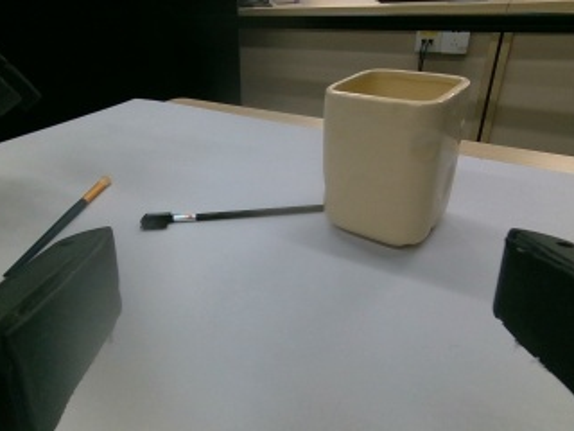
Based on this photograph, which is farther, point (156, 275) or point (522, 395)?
point (156, 275)

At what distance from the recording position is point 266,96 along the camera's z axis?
1.821m

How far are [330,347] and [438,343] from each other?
0.195 ft

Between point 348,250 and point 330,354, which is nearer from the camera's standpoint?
point 330,354

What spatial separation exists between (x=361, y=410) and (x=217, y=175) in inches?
11.36

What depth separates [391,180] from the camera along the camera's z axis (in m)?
0.261

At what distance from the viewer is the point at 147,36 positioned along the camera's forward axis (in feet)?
3.737

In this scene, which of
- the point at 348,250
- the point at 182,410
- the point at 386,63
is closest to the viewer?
the point at 182,410

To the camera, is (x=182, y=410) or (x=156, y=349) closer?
(x=182, y=410)

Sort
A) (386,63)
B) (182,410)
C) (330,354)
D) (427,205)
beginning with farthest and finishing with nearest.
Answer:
(386,63) → (427,205) → (330,354) → (182,410)

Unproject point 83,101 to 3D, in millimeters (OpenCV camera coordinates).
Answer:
(-542, -303, 1008)

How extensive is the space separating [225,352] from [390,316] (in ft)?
0.329

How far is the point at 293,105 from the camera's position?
177.5cm

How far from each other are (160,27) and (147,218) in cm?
104.9

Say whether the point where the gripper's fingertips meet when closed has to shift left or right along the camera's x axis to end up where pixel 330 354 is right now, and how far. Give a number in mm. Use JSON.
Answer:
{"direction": "right", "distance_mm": 20}

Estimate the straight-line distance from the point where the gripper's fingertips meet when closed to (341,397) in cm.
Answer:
11.9

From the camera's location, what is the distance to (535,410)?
0.185m

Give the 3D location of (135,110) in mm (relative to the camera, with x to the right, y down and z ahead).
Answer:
(-257, -178, 647)

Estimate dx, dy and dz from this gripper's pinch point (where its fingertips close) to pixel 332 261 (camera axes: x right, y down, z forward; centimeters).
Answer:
(2.9, 2.7, 17.2)

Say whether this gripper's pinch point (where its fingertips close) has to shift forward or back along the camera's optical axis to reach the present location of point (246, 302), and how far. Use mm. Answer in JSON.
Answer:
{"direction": "forward", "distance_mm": 140}

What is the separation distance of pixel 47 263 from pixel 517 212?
35.4cm

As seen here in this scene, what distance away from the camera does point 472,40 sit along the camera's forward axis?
132.2cm

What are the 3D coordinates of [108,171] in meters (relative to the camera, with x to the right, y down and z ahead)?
(-0.205, -0.050, 0.437)

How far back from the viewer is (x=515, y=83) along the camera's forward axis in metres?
1.326

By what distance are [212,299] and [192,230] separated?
0.289 feet

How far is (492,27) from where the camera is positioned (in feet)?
3.175

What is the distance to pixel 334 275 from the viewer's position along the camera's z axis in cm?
27.2
